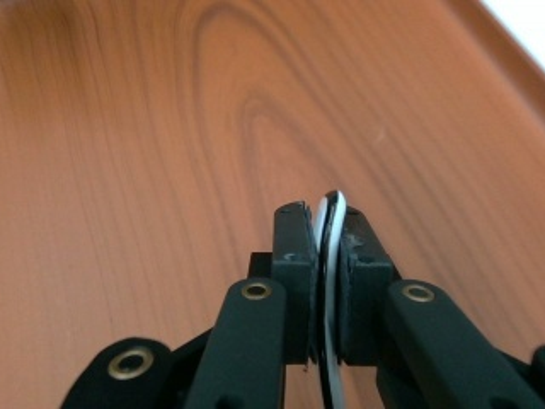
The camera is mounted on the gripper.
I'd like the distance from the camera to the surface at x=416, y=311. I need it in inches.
2.5

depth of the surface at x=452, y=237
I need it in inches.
5.5

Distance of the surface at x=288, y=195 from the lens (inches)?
6.0

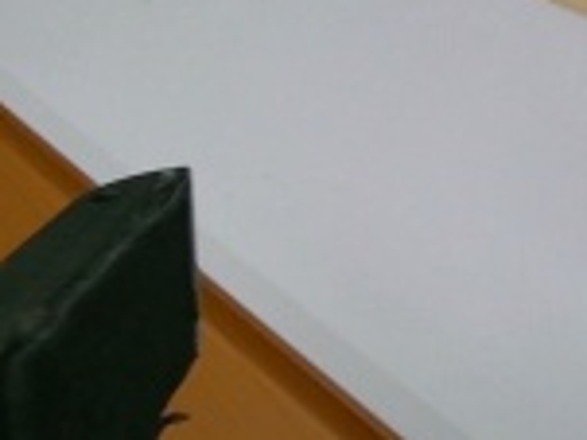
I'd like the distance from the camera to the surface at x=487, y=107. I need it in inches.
14.1

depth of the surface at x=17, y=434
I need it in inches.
2.6

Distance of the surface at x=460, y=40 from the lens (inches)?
15.6

